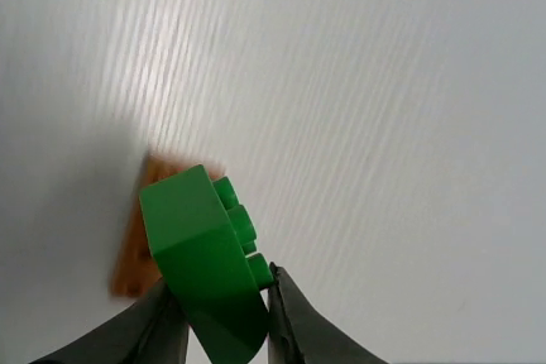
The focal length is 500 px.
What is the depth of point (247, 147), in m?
0.213
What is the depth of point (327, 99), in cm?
21.9
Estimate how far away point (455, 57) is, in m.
0.236
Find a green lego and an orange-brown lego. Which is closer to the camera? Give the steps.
Green lego: at (200, 229), depth: about 11.9 cm
Orange-brown lego: at (135, 273), depth: about 20.4 cm
Compare the depths: 11.9 < 20.4
Closer to the camera: green lego
